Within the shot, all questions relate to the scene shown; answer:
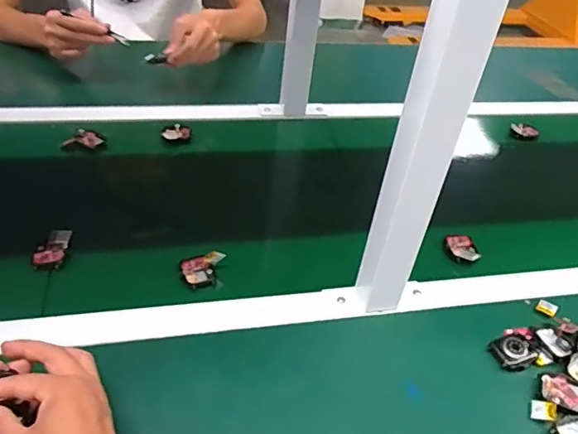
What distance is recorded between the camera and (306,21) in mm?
789

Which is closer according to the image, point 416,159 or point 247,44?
point 416,159

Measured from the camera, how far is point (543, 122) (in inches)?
37.15

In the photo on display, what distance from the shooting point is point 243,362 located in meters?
0.49

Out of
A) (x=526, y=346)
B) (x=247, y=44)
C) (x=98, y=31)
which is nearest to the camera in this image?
(x=526, y=346)

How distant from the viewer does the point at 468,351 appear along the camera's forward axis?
0.55 meters

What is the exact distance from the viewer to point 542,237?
0.74m

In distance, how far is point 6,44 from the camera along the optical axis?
1.12 m

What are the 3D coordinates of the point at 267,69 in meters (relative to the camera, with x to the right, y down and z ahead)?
(-0.045, -0.314, 1.114)

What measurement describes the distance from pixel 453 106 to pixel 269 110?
1.652 feet

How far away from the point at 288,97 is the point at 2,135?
44.2cm

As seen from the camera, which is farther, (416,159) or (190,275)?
(190,275)

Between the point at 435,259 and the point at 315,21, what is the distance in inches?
15.89

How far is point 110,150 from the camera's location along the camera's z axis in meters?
0.80

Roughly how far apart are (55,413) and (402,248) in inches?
13.11

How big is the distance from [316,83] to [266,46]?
0.15 metres

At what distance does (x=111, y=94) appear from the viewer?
1002 millimetres

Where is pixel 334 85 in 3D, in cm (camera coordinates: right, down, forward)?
(10.8, -30.7, 122.0)

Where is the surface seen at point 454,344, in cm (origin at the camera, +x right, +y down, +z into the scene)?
(17.4, 13.4, 54.9)

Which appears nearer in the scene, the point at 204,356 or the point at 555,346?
the point at 204,356

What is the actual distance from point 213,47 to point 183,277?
0.47m

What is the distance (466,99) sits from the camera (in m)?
0.42

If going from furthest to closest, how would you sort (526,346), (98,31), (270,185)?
(270,185), (98,31), (526,346)
